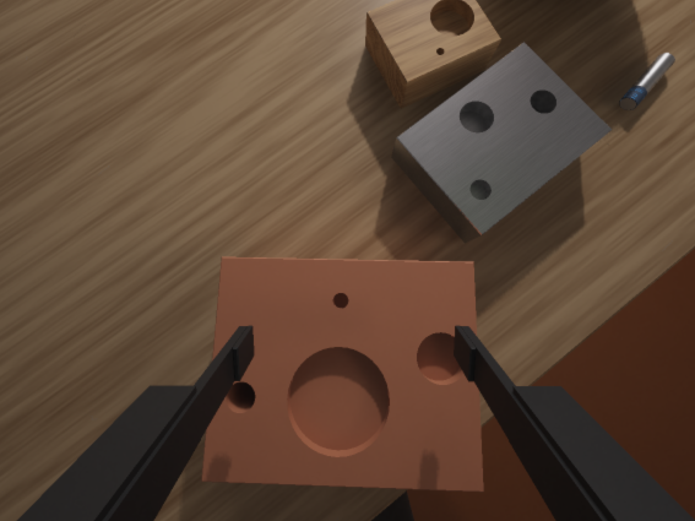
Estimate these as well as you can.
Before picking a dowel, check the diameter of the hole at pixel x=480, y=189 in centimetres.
1.2
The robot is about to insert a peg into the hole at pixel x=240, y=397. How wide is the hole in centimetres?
1.4
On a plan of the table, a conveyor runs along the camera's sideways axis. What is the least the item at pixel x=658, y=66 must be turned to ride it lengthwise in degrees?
47
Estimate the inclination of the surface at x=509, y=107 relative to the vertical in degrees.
90
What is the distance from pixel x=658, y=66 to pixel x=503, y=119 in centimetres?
12.4
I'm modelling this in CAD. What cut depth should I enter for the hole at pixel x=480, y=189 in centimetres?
0.8
